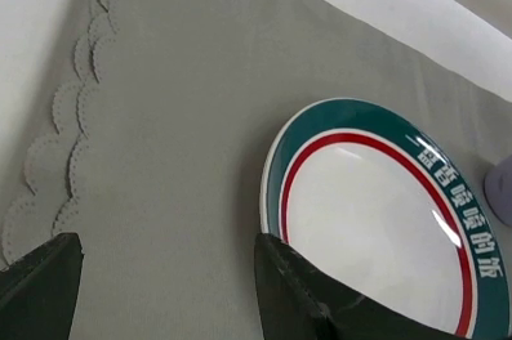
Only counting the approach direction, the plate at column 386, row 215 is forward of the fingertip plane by 0.118m.
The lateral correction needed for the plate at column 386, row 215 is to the right.
